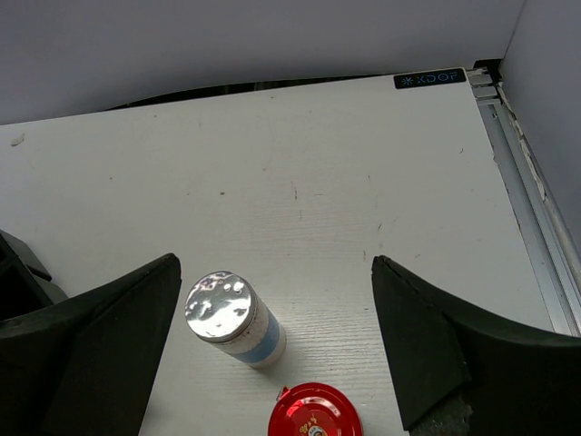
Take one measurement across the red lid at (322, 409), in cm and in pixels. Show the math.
Real size ≈ 5.8 cm
Opposite edges: (273, 409), (355, 409)
Size in the image = 355 - 273 = 82 px
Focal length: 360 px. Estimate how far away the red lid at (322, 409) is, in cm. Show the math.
Distance from the camera = focal length * real size / size in the image = 360 * 5.8 / 82 = 25.5 cm
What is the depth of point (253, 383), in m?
0.39
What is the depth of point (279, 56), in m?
0.62
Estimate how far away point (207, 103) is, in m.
0.64
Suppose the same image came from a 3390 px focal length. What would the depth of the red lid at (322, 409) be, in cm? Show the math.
Distance from the camera = focal length * real size / size in the image = 3390 * 5.8 / 82 = 239.8 cm
